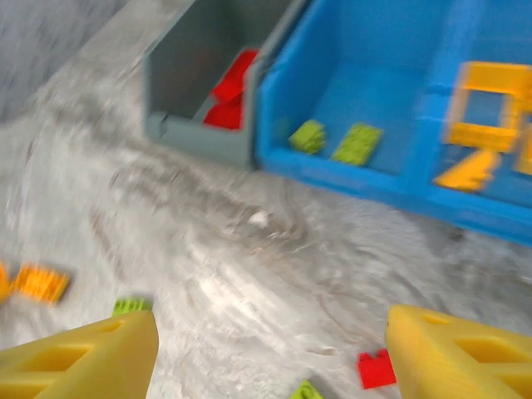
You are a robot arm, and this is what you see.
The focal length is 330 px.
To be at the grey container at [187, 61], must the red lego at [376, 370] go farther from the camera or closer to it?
farther

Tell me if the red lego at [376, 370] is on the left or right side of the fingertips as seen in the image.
right

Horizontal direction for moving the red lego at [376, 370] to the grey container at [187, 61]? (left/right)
left

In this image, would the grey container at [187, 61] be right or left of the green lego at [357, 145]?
left

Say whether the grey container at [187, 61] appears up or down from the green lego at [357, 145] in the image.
up

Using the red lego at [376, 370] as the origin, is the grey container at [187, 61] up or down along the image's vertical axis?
up

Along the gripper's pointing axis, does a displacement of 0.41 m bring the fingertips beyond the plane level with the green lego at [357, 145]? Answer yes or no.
yes

